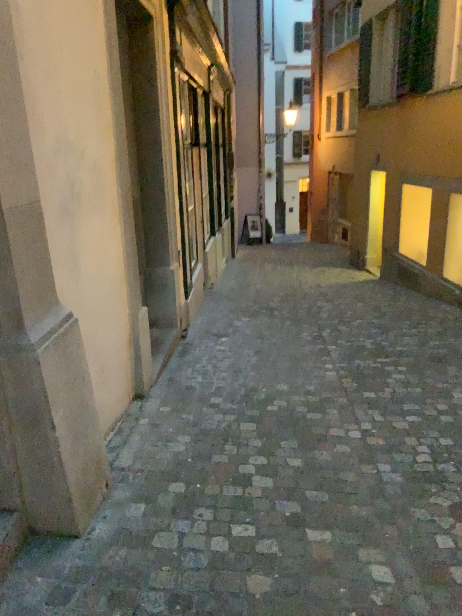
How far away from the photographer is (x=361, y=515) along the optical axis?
2164 mm

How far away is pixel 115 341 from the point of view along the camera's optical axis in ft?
9.92

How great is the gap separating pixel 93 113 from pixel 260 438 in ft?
6.42

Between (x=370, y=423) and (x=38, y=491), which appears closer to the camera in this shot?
(x=38, y=491)

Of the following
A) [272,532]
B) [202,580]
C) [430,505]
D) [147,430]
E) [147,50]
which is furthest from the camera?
[147,50]

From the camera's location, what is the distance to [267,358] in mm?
4250

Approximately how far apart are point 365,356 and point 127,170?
8.17 ft

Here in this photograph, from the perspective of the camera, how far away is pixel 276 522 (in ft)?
6.86

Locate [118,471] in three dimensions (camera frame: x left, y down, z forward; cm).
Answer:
(54, 82, 245)

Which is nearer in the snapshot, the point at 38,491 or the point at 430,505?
the point at 38,491

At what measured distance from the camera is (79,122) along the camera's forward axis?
242 centimetres

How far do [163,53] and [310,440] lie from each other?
11.5 ft

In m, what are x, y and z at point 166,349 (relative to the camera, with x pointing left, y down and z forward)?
(0.55, 0.41, 4.36)

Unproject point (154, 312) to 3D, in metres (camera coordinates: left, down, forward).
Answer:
(0.65, 0.10, 4.33)

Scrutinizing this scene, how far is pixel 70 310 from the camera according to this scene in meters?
2.30

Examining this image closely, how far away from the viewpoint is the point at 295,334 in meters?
4.97

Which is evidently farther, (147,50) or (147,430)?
(147,50)

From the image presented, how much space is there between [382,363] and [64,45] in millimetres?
3196

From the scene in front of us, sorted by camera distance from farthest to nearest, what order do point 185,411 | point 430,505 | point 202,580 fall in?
point 185,411 > point 430,505 > point 202,580

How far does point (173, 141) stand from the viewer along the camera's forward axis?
4691 mm

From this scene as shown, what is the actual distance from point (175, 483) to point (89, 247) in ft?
4.02

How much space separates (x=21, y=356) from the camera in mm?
1768

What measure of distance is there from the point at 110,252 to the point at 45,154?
2.98 feet
